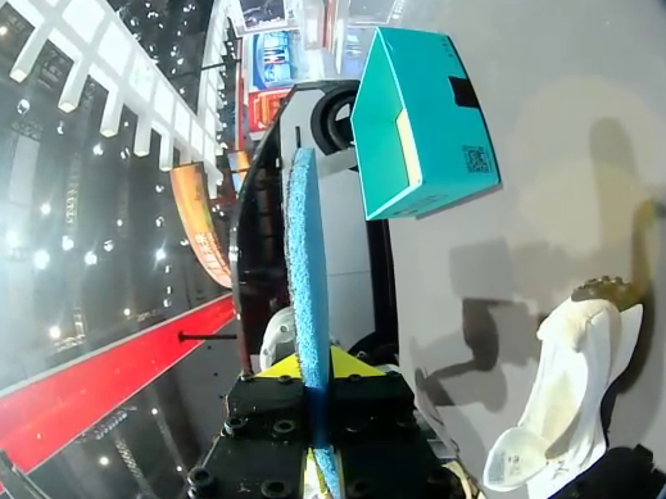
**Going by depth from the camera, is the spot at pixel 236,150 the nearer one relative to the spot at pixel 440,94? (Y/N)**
N

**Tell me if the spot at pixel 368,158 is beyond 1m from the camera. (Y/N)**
N

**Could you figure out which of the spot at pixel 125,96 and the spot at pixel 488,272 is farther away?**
the spot at pixel 125,96

